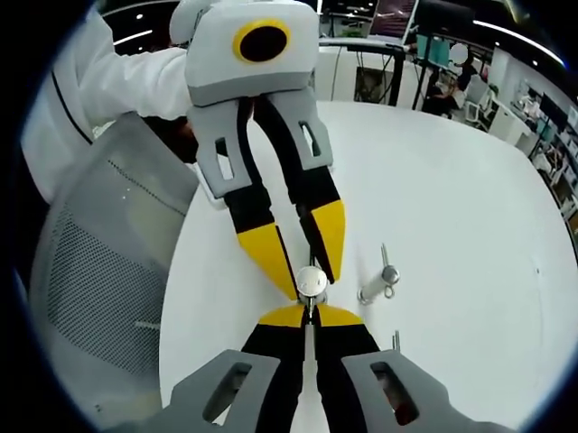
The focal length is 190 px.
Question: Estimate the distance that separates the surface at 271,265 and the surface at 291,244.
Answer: About 0.101 m

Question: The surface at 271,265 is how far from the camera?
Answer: About 0.097 m

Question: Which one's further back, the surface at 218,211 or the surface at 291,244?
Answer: The surface at 218,211

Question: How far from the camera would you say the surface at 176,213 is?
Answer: About 0.232 m

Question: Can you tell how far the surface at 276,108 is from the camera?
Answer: About 0.101 m

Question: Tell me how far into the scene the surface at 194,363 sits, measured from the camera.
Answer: About 0.126 m

